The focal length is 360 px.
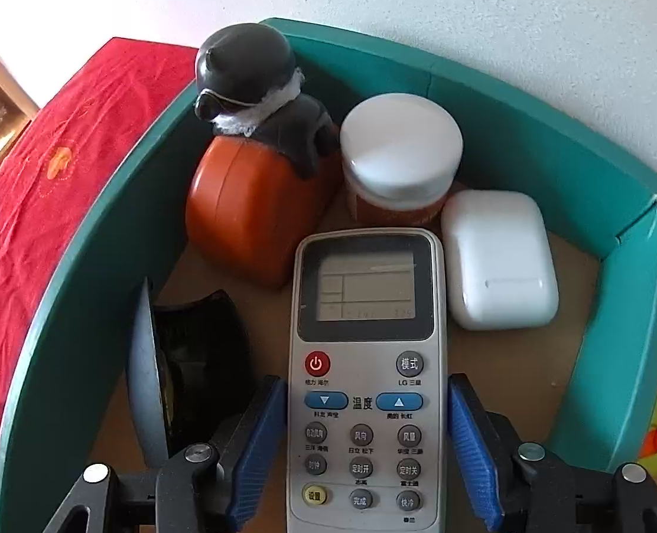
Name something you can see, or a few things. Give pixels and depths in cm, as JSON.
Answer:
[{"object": "white-lidded jar", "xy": [399, 145], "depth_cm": 10.7}, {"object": "box", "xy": [604, 204], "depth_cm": 10.3}, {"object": "orange container", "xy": [244, 217], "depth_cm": 10.6}, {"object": "white case", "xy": [501, 257], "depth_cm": 11.3}, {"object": "grey remote", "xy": [368, 484], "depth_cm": 9.6}]

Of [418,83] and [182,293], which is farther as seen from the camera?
[182,293]

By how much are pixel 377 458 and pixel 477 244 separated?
77 millimetres

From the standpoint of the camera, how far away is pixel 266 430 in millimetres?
94

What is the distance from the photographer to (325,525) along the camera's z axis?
9.4cm

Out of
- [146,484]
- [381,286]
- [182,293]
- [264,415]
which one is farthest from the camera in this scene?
[182,293]

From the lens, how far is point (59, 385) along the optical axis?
102 mm

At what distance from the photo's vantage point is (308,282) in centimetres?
12.2

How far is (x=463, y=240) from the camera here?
0.118 m

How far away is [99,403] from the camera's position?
12.5cm

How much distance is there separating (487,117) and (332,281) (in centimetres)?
7.7

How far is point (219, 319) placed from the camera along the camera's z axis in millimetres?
127

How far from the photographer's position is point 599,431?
7.6 cm

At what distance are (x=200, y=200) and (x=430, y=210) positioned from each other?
0.077 meters

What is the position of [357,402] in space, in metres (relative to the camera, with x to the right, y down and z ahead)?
(0.008, 0.042, 0.106)

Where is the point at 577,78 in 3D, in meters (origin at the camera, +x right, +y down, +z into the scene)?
(0.087, -0.070, 0.096)

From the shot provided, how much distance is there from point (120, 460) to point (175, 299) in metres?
0.077

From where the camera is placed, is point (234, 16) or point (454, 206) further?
point (234, 16)
